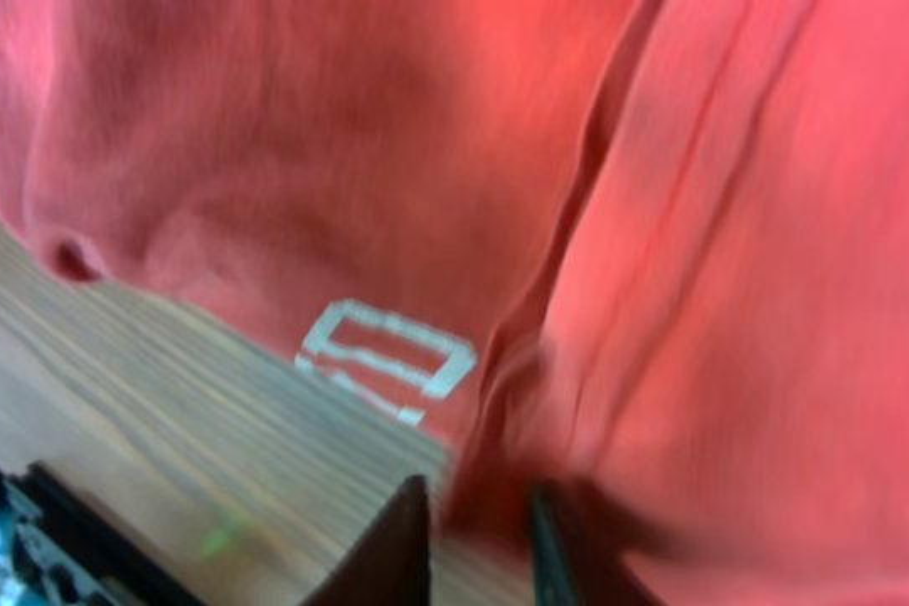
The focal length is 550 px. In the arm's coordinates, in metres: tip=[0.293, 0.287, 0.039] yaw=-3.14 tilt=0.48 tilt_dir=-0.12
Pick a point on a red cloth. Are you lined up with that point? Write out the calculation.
Red cloth: at (744, 325)
Spot straight below the gripper: (541, 434)
Gap right in the image ≈ 0.034 m
Gap up in the image ≈ 0.028 m
Image right, in the arm's axes = (cos(yaw), sin(yaw)) = (cos(-3.14), sin(-3.14)) = (-1.000, -0.002)
Image up, in the arm's axes = (-sin(yaw), cos(yaw)) = (0.002, -1.000)
Move = gap right × image right + gap up × image up = 0.034 × (-1.000, -0.002) + 0.028 × (0.002, -1.000) = (-0.034, -0.028) m
New position = tip + move = (0.293, 0.287) + (-0.034, -0.028) = (0.259, 0.259) m
Distance to move = √((-0.034)² + (-0.028)²) = 0.044 m
Lined up (within 0.02 m)? 0.044 ≥ 0.02, so no
